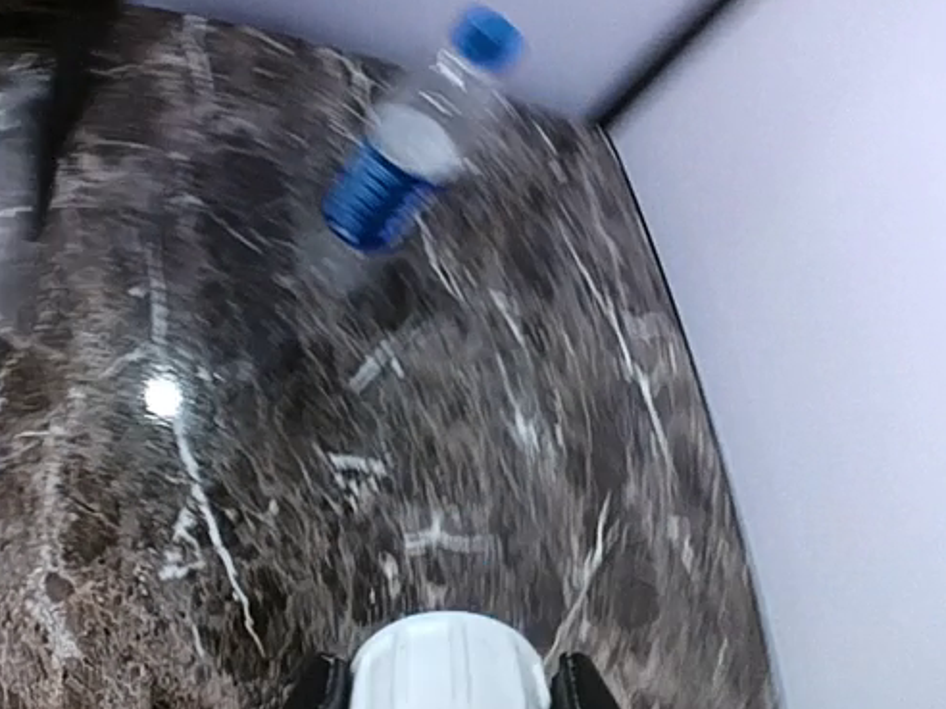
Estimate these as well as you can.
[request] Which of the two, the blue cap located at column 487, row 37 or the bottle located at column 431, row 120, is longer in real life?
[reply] The bottle.
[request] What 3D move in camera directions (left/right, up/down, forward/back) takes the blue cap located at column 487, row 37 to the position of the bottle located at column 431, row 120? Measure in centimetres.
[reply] Left: 3 centimetres / down: 3 centimetres / forward: 4 centimetres.
